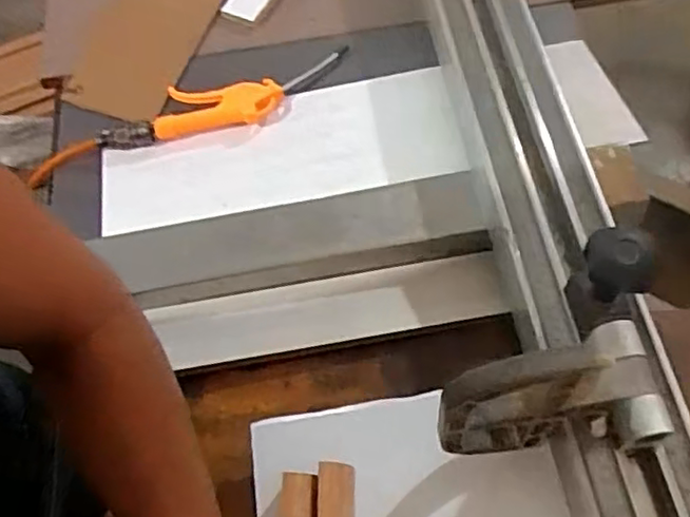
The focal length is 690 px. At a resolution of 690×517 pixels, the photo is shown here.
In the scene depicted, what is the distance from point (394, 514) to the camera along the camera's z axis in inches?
21.01

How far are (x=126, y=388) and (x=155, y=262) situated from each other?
251 mm

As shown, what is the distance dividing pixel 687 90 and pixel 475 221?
1423mm

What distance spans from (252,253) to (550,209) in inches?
10.40

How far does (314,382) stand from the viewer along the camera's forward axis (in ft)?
2.019

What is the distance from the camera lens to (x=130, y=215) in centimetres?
72.4

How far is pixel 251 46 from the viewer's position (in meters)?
0.814

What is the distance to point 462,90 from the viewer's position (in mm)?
733

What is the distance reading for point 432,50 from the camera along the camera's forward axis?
0.759 meters

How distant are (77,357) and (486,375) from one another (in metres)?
0.231

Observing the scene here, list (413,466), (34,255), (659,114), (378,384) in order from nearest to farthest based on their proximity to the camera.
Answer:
(34,255) → (413,466) → (378,384) → (659,114)

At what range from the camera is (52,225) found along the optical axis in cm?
36.7

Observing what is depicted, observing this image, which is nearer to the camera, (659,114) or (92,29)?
(92,29)

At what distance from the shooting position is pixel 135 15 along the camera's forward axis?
1.021m

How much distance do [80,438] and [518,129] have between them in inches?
17.20

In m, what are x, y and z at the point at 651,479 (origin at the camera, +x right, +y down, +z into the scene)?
(0.205, 0.148, 0.462)

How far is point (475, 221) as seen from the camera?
2.067ft

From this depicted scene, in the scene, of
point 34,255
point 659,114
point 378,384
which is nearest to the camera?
point 34,255

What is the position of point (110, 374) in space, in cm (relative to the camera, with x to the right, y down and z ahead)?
(-13.2, 6.5, 38.8)

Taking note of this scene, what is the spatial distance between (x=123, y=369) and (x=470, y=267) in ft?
1.176

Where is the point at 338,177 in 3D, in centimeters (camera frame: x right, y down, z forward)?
(-0.7, -8.1, 69.3)

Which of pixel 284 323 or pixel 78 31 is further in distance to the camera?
pixel 78 31

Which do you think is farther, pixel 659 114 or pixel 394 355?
pixel 659 114
